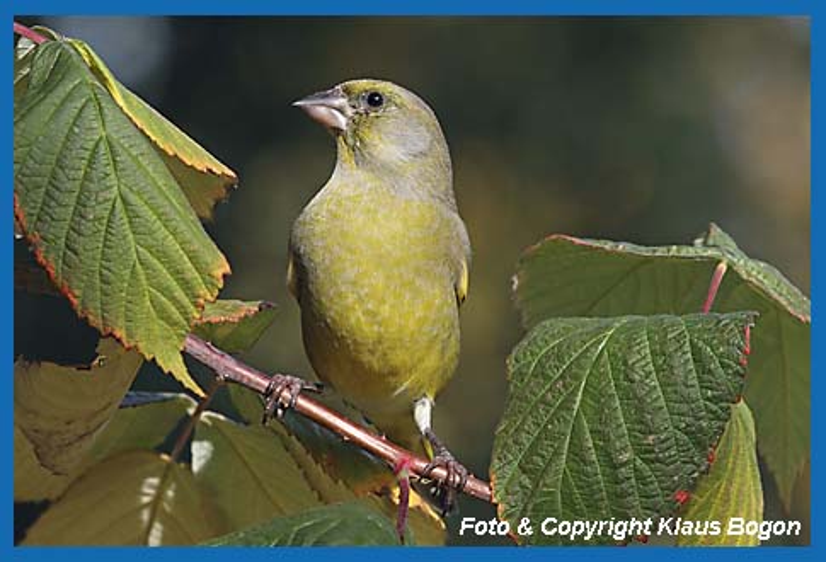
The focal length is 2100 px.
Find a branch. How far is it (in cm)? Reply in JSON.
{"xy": [324, 416], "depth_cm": 69.1}
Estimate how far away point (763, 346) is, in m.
0.817
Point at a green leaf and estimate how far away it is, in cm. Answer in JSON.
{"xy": [106, 212], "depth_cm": 64.8}
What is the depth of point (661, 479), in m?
0.661
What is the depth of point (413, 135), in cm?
97.3
